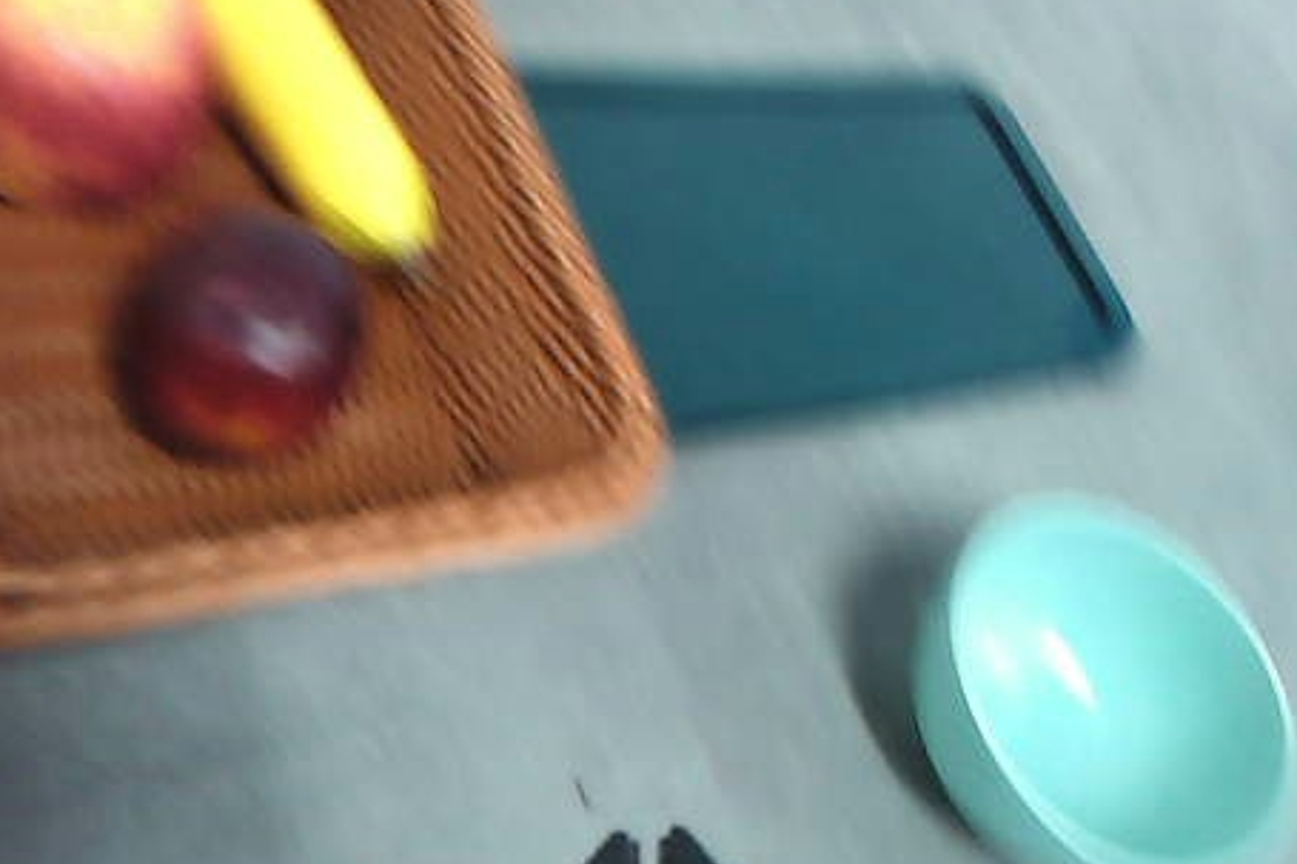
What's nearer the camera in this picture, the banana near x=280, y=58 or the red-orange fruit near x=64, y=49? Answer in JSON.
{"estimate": "red-orange fruit"}
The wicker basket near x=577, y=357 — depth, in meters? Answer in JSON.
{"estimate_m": 0.358}
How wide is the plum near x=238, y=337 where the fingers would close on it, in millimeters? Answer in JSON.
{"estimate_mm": 57}
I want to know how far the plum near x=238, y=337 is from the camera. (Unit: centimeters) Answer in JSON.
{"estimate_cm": 30.9}
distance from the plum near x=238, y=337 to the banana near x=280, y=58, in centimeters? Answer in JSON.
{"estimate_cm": 11.3}
